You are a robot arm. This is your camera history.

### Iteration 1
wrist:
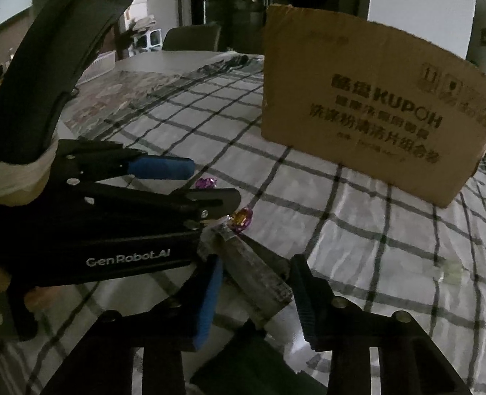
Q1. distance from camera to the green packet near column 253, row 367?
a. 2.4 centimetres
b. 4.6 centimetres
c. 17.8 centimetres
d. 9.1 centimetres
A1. d

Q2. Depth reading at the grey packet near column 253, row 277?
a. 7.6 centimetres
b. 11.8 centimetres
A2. b

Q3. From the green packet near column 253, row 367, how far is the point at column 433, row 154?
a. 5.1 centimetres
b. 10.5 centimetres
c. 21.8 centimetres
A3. c


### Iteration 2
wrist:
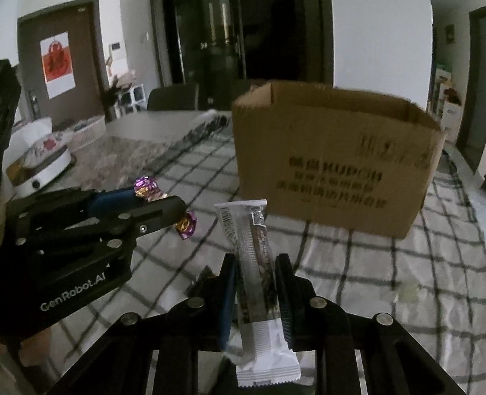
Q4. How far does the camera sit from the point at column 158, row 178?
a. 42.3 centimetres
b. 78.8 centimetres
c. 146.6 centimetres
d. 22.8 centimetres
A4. a

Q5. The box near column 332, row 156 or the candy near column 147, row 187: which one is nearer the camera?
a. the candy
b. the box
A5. a

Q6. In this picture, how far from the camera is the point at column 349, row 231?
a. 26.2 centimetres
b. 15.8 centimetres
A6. a


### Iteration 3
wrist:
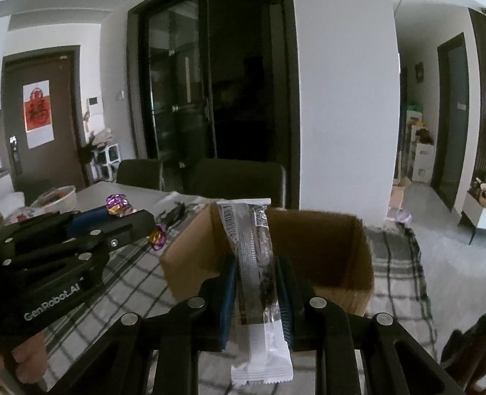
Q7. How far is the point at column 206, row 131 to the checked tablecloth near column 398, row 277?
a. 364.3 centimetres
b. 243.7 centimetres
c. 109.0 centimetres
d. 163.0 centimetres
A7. d

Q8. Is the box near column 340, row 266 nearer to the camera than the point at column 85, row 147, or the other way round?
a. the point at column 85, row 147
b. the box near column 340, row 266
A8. b

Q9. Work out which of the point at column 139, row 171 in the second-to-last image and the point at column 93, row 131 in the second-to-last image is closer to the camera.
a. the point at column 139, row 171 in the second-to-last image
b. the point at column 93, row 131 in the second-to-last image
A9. a

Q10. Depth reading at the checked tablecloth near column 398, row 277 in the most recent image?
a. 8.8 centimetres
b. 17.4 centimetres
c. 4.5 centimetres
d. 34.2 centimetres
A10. d

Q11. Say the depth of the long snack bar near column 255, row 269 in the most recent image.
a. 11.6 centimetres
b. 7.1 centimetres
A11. a

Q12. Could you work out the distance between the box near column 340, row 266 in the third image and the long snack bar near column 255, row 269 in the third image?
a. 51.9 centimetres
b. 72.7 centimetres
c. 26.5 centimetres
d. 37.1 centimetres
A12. c

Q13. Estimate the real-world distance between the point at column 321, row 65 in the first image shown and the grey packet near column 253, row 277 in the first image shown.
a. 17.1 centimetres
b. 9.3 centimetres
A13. a

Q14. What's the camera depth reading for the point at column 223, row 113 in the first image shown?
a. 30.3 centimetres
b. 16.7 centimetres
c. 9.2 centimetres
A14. a

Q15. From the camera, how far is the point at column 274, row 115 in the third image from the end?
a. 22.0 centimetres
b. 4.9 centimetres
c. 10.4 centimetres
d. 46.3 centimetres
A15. a

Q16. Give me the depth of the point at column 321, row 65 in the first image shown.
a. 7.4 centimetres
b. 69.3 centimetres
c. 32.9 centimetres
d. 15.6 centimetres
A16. d

